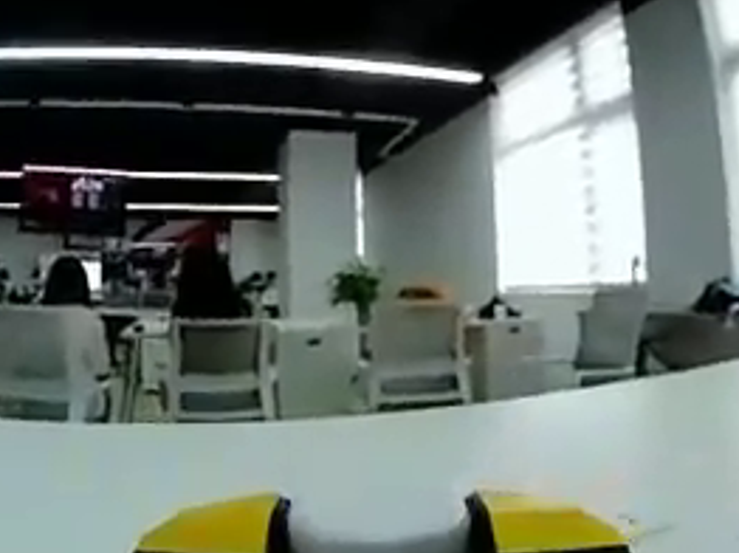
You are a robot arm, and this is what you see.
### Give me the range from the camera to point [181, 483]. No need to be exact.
0.6 m.

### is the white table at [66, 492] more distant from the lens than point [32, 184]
No.

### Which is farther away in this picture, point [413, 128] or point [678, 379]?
Point [413, 128].

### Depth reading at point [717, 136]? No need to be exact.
2.9 m.

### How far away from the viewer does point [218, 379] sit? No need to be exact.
2.8 m.

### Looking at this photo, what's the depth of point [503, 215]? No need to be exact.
5.5 m.

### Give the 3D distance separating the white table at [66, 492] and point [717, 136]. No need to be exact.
3.4 m.

